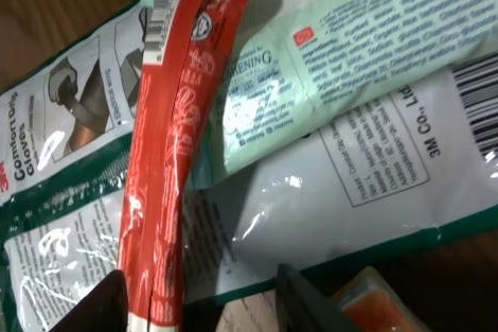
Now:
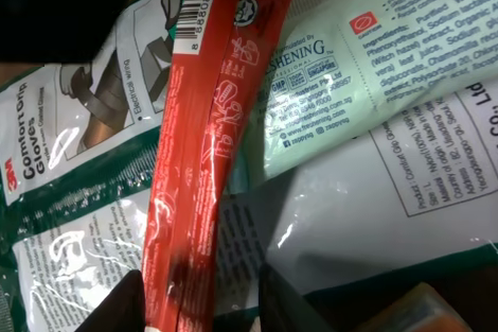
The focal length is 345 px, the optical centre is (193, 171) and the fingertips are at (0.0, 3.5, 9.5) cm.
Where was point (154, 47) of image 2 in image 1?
[132, 57]
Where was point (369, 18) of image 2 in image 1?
[308, 32]
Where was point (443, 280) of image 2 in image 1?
[387, 263]
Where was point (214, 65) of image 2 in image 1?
[175, 73]
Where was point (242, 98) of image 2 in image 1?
[200, 102]
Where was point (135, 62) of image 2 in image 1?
[115, 71]
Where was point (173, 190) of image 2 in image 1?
[143, 185]
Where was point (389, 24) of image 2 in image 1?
[323, 38]
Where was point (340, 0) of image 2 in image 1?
[286, 16]
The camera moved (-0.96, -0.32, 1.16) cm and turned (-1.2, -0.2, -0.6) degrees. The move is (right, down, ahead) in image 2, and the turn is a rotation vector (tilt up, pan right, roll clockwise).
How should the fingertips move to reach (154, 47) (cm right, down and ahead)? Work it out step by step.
Same point in image 1: (132, 57)
Lens distortion: small
With the camera's turn undone = (132, 57) rotated by (1.2, 0.2, 0.6) degrees = (134, 48)
Shift in x = 134 - 154 = -20 px
Pixels from centre = 134 - 193 = -59 px
Depth = (focal length * move right - pixels from centre * move ahead) / shift = (345 * (-0.96) - (-59) * 1.16) / (-20) = (-331.2 - (-68.44)) / (-20) = -262.76 / (-20) = 13.1 cm
Right of the camera = (x - centre x) * depth / focal length = (154 - 193) * 13.1 / 345 = -1.5 cm
Down from the camera = (y - centre y) * depth / focal length = (47 - 171) * 13.1 / 345 = -4.7 cm
Offset = (right, down, depth) - fingertips = (-1.5, -4.7, 13.1) - (0.0, 3.5, 9.5) = (-1.5, -8.2, 3.6) cm
Is that point where the fingertips would close? no
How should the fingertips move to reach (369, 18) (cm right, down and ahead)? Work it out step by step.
Same point in image 1: (308, 32)
Lens distortion: small
With the camera's turn undone = (308, 32) rotated by (1.2, 0.2, 0.6) degrees = (312, 25)
Shift in x = 312 - 369 = -57 px
Pixels from centre = 312 - 193 = 119 px
Depth = (focal length * move right - pixels from centre * move ahead) / shift = (345 * (-0.96) - 119 * 1.16) / (-57) = (-331.2 - 138.04) / (-57) = -469.24 / (-57) = 8.2 cm
Right of the camera = (x - centre x) * depth / focal length = (369 - 193) * 8.2 / 345 = 4.2 cm
Down from the camera = (y - centre y) * depth / focal length = (18 - 171) * 8.2 / 345 = -3.6 cm
Offset = (right, down, depth) - fingertips = (4.2, -3.6, 8.2) - (0.0, 3.5, 9.5) = (4.2, -7.1, -1.3) cm
Is that point where the fingertips would close? no
